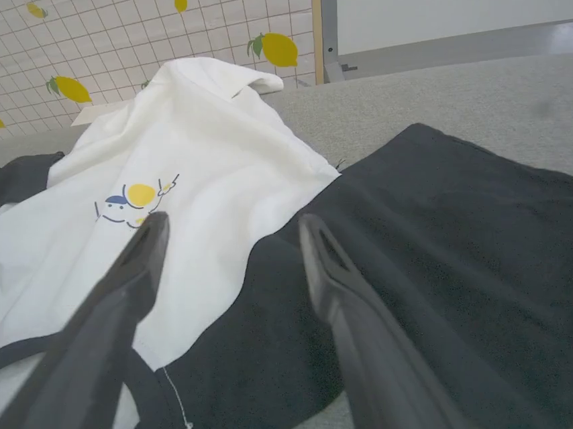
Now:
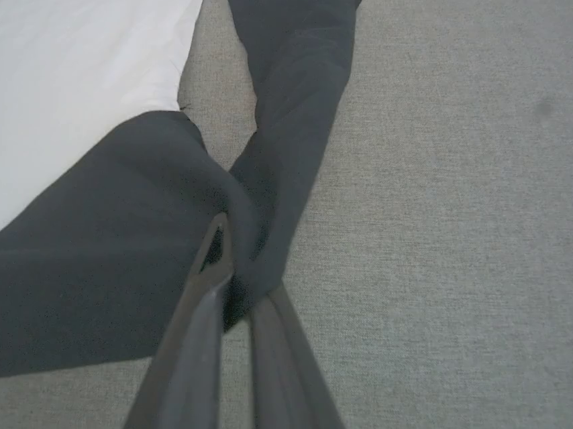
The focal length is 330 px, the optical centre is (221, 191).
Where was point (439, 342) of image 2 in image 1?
out of view
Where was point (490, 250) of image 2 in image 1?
out of view
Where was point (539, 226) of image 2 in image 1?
out of view
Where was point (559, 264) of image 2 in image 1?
out of view
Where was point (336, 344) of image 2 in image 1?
out of view
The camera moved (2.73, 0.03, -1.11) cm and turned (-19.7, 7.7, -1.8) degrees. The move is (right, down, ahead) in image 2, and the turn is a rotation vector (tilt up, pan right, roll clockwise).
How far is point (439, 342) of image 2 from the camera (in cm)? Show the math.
Same point in image 1: out of view, so can't triangulate
Depth ≈ 15.5 cm
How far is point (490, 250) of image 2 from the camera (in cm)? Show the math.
Same point in image 1: out of view, so can't triangulate
Depth ≈ 17.1 cm
